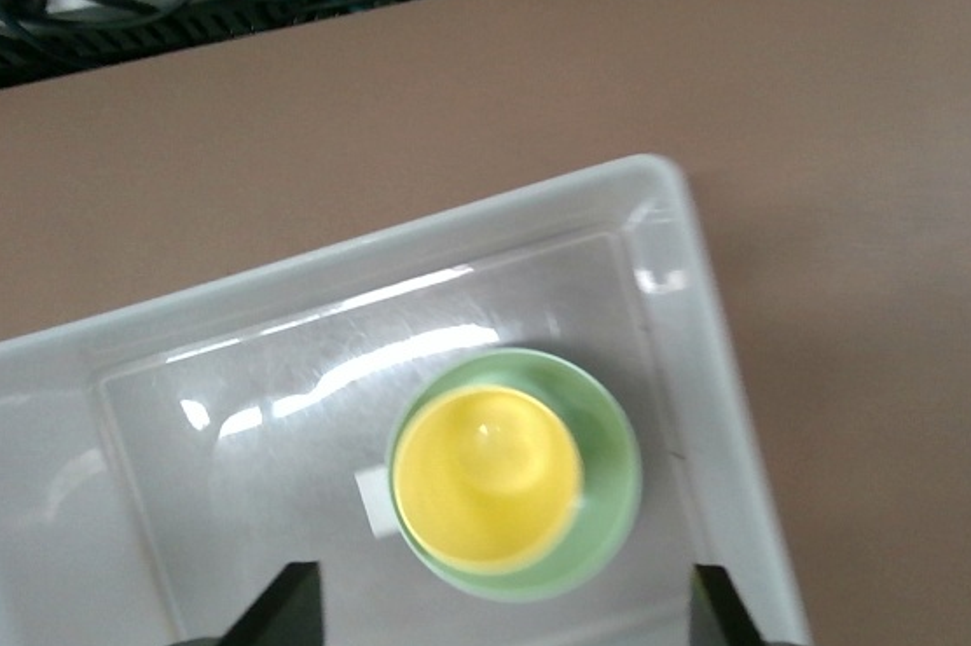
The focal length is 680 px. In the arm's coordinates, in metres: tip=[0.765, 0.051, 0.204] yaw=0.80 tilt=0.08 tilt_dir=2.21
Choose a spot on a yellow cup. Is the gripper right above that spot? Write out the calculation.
Yellow cup: pixel (486, 465)
Where the gripper would land: (521, 496)
Error right in the image ~ -0.016 m
Error up in the image ~ 0.012 m
Image right, in the arm's axes = (cos(yaw), sin(yaw)) = (cos(0.80), sin(0.80)) = (0.697, 0.717)
Image up, in the arm's axes = (-sin(yaw), cos(yaw)) = (-0.717, 0.697)
Move = error right * image right + error up * image up = -0.016 * (0.697, 0.717) + 0.012 * (-0.717, 0.697) = (-0.020, -0.003) m
Goal = tip + move = (0.765, 0.051) + (-0.020, -0.003) = (0.745, 0.048) m
Length of the move = sqrt((-0.020)**2 + (-0.003)**2) = 0.02022 m
Lined up (within 0.02 m)? 0.02022 >= 0.02, so no
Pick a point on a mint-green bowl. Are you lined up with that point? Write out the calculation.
Mint-green bowl: pixel (596, 418)
Where the gripper would land: (521, 496)
Error right in the image ~ 0.035 m
Error up in the image ~ 0.030 m
Image right, in the arm's axes = (cos(yaw), sin(yaw)) = (cos(0.80), sin(0.80)) = (0.697, 0.717)
Image up, in the arm's axes = (-sin(yaw), cos(yaw)) = (-0.717, 0.697)
Move = error right * image right + error up * image up = 0.035 * (0.697, 0.717) + 0.030 * (-0.717, 0.697) = (0.003, 0.046) m
Goal = tip + move = (0.765, 0.051) + (0.003, 0.046) = (0.768, 0.097) m
Length of the move = sqrt(0.003**2 + 0.046**2) = 0.046 m
Lined up (within 0.02 m)? 0.046 >= 0.02, so no
